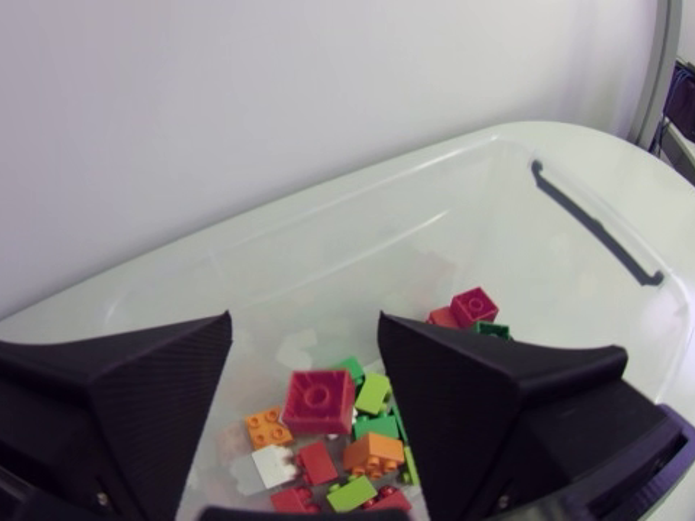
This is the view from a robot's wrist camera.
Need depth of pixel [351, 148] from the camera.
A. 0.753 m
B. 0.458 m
B
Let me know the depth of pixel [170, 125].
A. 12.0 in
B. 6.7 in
A
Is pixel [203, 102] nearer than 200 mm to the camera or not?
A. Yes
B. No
B
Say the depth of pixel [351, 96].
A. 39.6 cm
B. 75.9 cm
A
